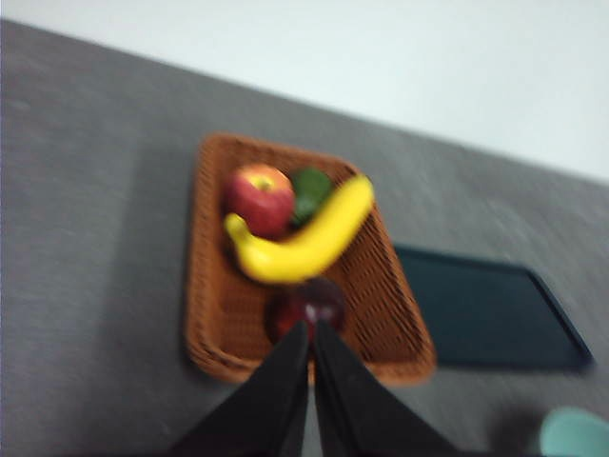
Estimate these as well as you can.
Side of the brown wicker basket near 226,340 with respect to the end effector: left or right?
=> Left
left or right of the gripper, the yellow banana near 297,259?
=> Left
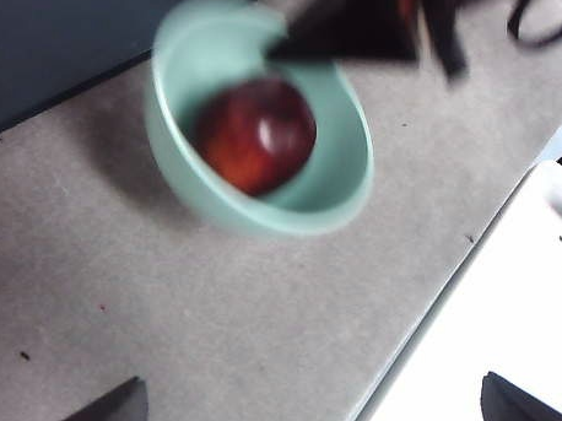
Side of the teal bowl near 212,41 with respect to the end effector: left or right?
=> Left
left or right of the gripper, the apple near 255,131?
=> Left
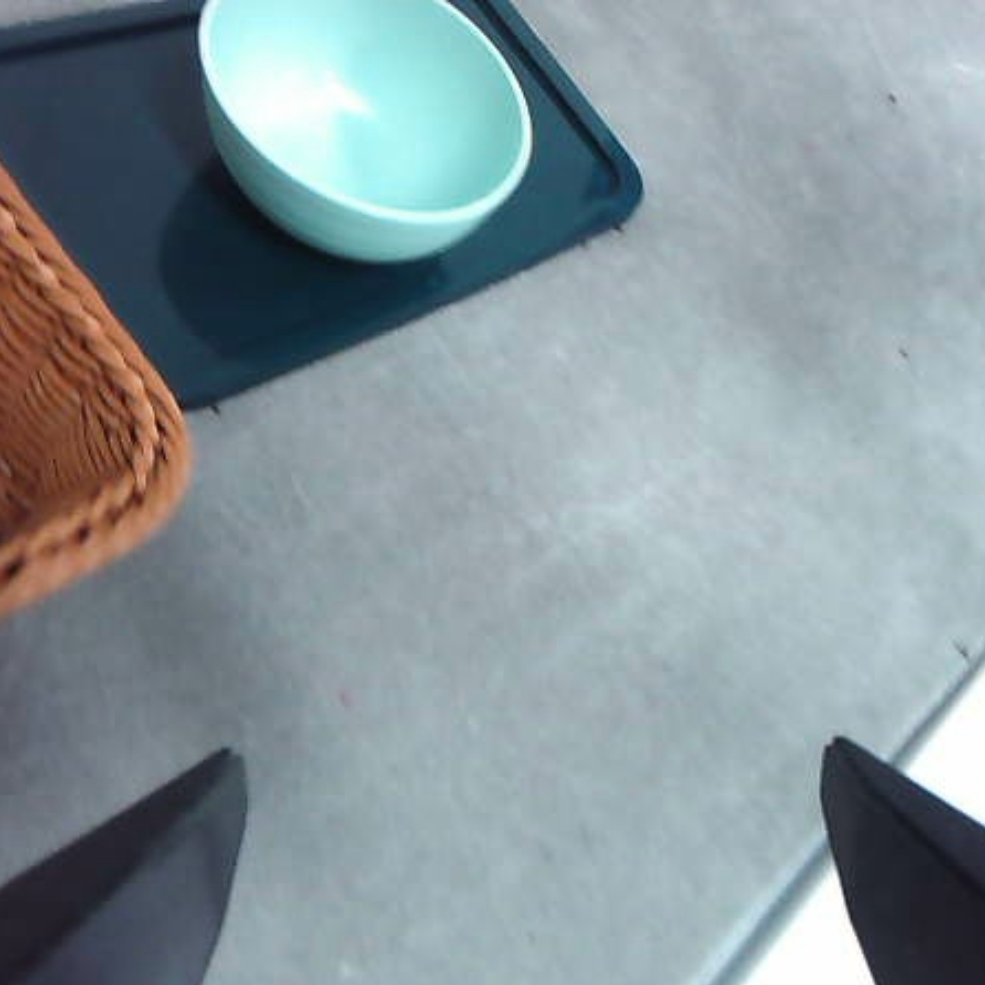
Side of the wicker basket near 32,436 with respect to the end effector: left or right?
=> Left
